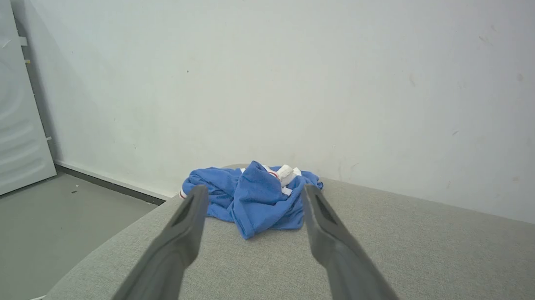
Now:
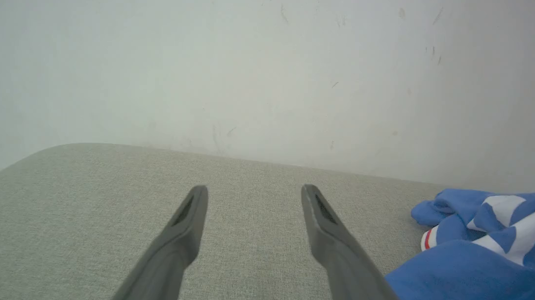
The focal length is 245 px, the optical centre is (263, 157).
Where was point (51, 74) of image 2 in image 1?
[231, 116]
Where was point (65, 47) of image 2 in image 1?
[245, 99]
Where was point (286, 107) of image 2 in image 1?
[406, 147]
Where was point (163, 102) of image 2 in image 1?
[304, 139]
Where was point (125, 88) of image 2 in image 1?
[278, 128]
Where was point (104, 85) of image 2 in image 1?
[264, 125]
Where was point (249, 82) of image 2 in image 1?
[375, 126]
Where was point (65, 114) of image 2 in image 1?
[234, 143]
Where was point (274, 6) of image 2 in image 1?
[403, 71]
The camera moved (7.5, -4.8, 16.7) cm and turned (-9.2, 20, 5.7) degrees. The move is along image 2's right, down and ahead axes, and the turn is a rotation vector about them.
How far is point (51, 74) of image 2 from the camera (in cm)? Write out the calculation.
Same point in image 1: (231, 116)
Lens distortion: too large to triangulate
Depth ≈ 50.2 cm
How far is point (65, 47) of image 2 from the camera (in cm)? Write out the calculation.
Same point in image 1: (245, 99)
Lens distortion: too large to triangulate
Depth ≈ 47.4 cm
